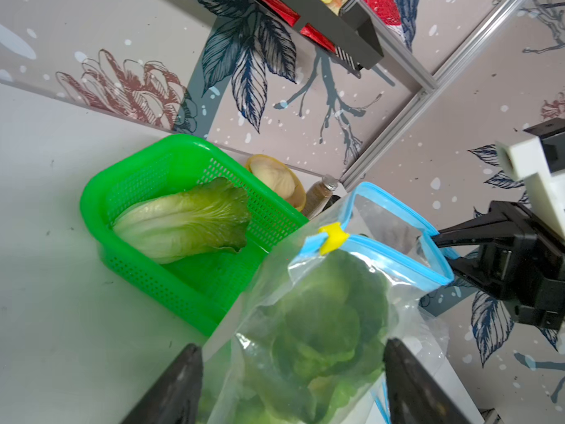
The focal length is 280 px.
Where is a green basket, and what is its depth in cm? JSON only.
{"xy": [198, 161], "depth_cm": 50.4}
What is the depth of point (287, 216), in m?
0.53
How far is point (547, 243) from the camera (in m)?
0.23
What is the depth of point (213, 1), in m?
0.54
